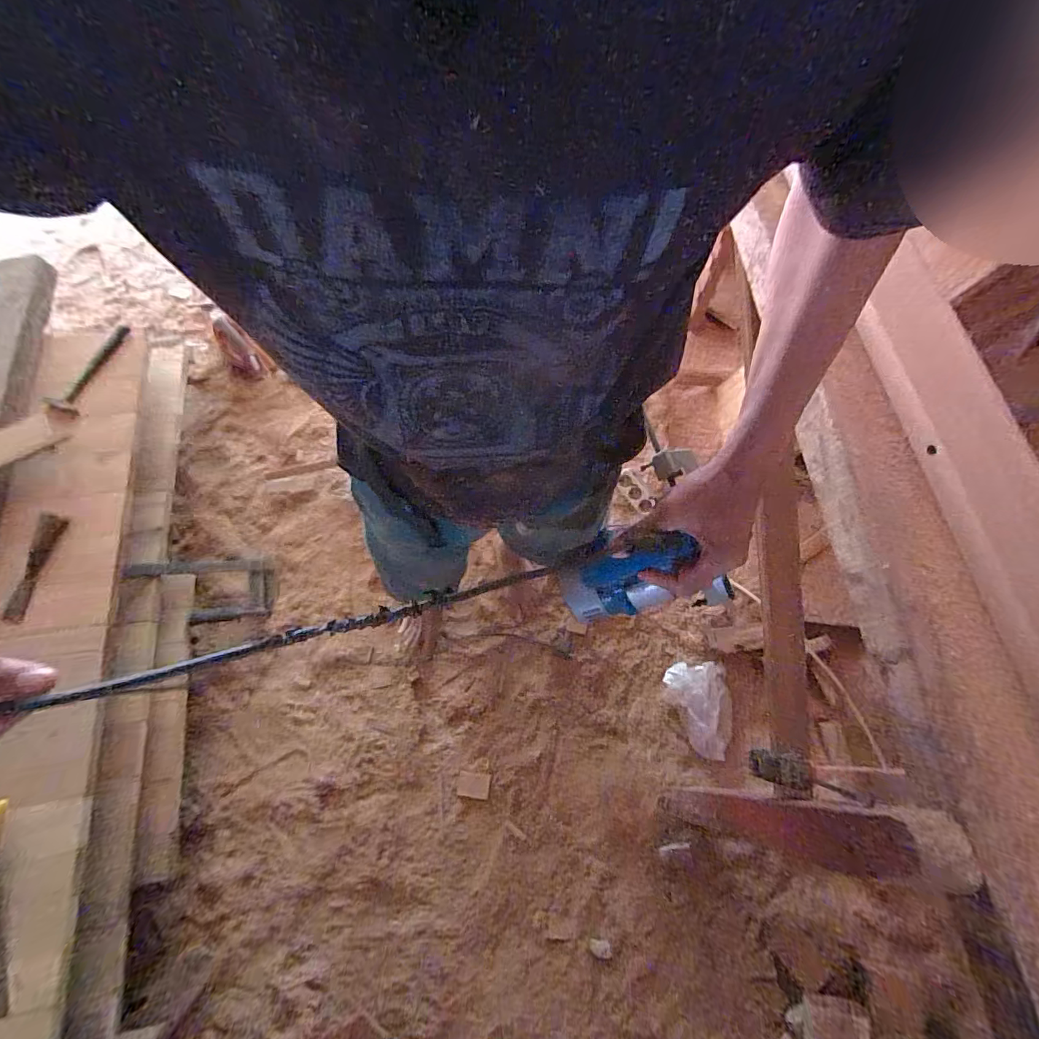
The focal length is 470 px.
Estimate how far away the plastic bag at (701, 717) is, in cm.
114.7
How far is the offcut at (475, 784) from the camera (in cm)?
107.7
